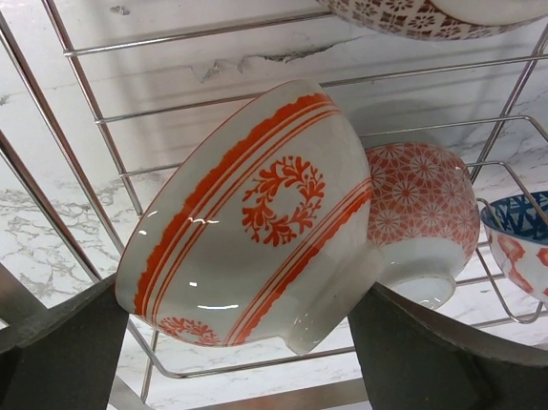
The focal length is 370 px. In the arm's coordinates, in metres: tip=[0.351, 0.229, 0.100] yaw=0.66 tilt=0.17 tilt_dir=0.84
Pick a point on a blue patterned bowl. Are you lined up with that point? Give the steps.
Blue patterned bowl: at (530, 229)
Spot straight below the gripper: (210, 150)
Error right in the image ≈ 0.194 m
Error up in the image ≈ -0.048 m
Image right, in the arm's axes = (cos(yaw), sin(yaw)) = (cos(0.66), sin(0.66)) = (0.790, 0.613)
Image up, in the arm's axes = (-sin(yaw), cos(yaw)) = (-0.613, 0.790)
Move = error right × image right + error up × image up = 0.194 × (0.790, 0.613) + (-0.048) × (-0.613, 0.790) = (0.183, 0.081) m
New position = tip + move = (0.351, 0.229) + (0.183, 0.081) = (0.534, 0.310) m
Length of the move = √(0.183² + 0.081²) = 0.200 m
Lined up (within 0.02 m)? 0.200 ≥ 0.02, so no
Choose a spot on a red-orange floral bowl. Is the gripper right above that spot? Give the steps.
Red-orange floral bowl: at (249, 250)
Spot straight below the gripper: (210, 150)
Error right in the image ≈ 0.001 m
Error up in the image ≈ 0.044 m, ignoring height (the point only appears below the landing spot because of the viewpoint)
Image right, in the arm's axes = (cos(yaw), sin(yaw)) = (cos(0.66), sin(0.66)) = (0.790, 0.613)
Image up, in the arm's axes = (-sin(yaw), cos(yaw)) = (-0.613, 0.790)
Move = error right × image right + error up × image up = 0.001 × (0.790, 0.613) + 0.044 × (-0.613, 0.790) = (-0.026, 0.035) m
New position = tip + move = (0.351, 0.229) + (-0.026, 0.035) = (0.325, 0.264) m
Length of the move = √((-0.026)² + 0.035²) = 0.044 m
Lined up (within 0.02 m)? 0.044 ≥ 0.02, so no
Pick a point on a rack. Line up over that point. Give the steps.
Rack: at (341, 393)
Spot straight below the gripper: (210, 150)
Error right in the image ≈ 0.063 m
Error up in the image ≈ -0.113 m
Image right, in the arm's axes = (cos(yaw), sin(yaw)) = (cos(0.66), sin(0.66)) = (0.790, 0.613)
Image up, in the arm's axes = (-sin(yaw), cos(yaw)) = (-0.613, 0.790)
Move = error right × image right + error up × image up = 0.063 × (0.790, 0.613) + (-0.113) × (-0.613, 0.790) = (0.119, -0.051) m
New position = tip + move = (0.351, 0.229) + (0.119, -0.051) = (0.470, 0.178) m
Length of the move = √(0.119² + (-0.051)²) = 0.129 m
Lined up before moving (within 0.02 m)? 0.129 ≥ 0.02, so no
